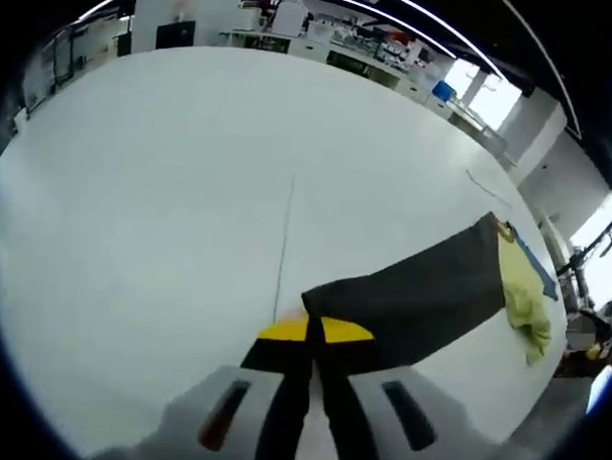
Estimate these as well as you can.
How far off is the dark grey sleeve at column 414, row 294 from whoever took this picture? Estimated at 17 centimetres.
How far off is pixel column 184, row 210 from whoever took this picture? Estimated at 17 centimetres.
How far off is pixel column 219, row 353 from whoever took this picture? Estimated at 12 centimetres.
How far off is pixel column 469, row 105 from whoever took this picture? Estimated at 387 centimetres.
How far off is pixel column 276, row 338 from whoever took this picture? Estimated at 9 centimetres.
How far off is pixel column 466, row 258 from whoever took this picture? Estimated at 23 centimetres.
